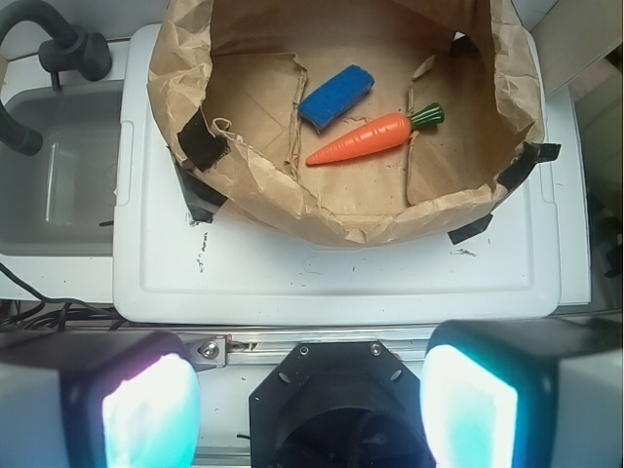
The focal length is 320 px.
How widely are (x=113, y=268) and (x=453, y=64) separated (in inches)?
14.69

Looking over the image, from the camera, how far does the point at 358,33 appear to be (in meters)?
0.298

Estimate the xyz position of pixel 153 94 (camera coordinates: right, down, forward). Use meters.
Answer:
(-0.092, -0.093, 0.201)

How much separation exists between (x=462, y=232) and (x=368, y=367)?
0.145 meters

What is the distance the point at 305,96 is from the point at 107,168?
0.853 feet

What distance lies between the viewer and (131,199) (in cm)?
29.7

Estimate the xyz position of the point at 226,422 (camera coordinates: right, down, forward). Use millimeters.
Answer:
(-66, 174, 298)

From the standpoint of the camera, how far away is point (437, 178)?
287 millimetres

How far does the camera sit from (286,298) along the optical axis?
28.5 cm

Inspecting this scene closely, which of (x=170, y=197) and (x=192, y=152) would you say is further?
(x=170, y=197)

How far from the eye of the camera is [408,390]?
0.260 m

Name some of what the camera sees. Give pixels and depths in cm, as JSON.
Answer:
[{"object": "bag", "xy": [322, 210], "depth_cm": 15.9}, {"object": "grey sink", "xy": [58, 186], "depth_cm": 38.4}]

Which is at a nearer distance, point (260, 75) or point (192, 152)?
point (192, 152)

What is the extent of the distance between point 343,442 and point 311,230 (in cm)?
13.2

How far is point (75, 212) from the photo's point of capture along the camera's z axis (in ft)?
1.246

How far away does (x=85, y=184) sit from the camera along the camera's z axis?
38.6 centimetres

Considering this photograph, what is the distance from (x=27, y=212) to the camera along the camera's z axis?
356 mm
